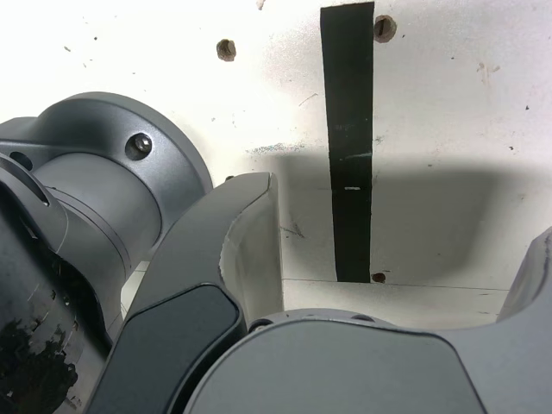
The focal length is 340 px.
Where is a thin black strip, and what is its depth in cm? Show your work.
Position in the image: (350, 137)
Edge pixels: (329, 142), (372, 142)
Size in the image = 372 − 329 = 43 px
True size ≈ 2.0 cm
Depth = focal length × true size ÷ size in the image = 340 × 2.0 ÷ 43 = 15.8 cm
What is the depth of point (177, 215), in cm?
17.8
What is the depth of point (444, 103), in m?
0.139
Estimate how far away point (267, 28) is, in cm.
13.5
